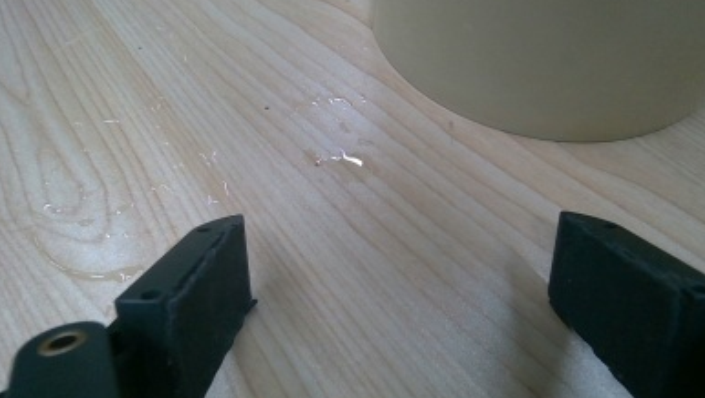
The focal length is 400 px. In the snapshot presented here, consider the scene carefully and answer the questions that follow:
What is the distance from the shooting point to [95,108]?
13.8cm

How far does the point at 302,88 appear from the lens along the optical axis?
140mm

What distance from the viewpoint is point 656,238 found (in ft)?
0.349

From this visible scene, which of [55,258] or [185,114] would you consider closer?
[55,258]

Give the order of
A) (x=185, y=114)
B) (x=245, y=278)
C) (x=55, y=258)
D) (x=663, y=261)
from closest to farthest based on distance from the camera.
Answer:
(x=663, y=261)
(x=245, y=278)
(x=55, y=258)
(x=185, y=114)

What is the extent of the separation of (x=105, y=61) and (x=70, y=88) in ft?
0.053

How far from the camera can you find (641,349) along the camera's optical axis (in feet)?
0.199

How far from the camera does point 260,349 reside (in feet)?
0.316

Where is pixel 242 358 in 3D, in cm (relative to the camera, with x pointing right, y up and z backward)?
(-2.6, -3.8, -9.5)

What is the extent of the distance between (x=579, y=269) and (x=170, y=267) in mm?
75

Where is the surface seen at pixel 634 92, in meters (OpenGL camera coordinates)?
(0.078, 0.030, -0.107)

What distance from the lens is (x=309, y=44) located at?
5.97 inches

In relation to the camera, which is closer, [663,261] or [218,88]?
[663,261]

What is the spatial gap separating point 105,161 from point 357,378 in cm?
10.2

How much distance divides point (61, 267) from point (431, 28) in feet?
0.406

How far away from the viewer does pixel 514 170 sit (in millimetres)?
119

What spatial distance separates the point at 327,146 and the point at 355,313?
0.053m

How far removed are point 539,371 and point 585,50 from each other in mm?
80

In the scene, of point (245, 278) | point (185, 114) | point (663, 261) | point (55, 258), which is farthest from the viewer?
point (185, 114)

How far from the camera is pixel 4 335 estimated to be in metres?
0.100

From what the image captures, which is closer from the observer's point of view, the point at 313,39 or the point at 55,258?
the point at 55,258

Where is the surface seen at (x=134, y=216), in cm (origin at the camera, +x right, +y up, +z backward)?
(-6.3, -0.5, -11.6)

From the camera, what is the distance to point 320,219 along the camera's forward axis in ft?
0.372
